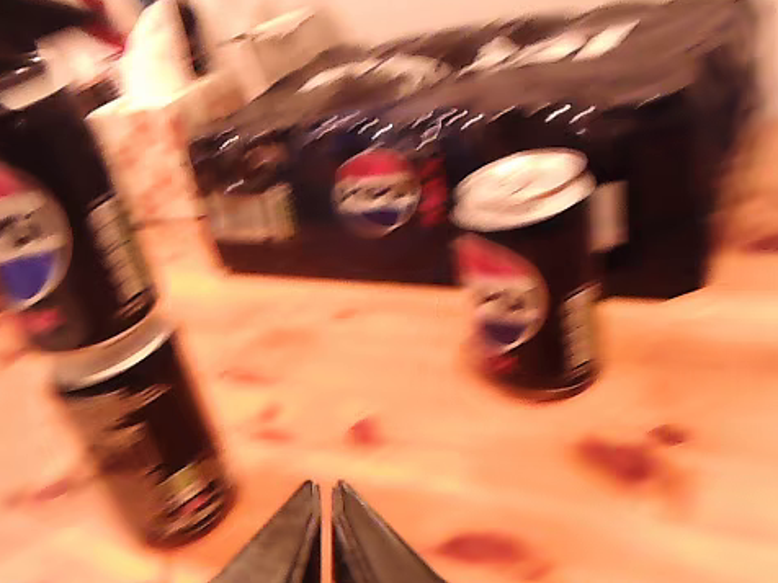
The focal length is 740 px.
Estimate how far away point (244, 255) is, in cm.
61.6
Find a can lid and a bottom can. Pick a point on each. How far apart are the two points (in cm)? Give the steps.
Can lid: pixel (525, 188), depth ≈ 34.9 cm
Bottom can: pixel (129, 397), depth ≈ 32.4 cm
Gap in the image plane ≈ 20.5 cm
Depth gap = 34.9 − 32.4 = 2.5 cm
Straight-line distance = √(gap in the image plane² + depth gap²) = √(20.5² + 2.5²) = 20.7 cm
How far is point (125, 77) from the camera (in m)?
0.778
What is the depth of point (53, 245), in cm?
29.0
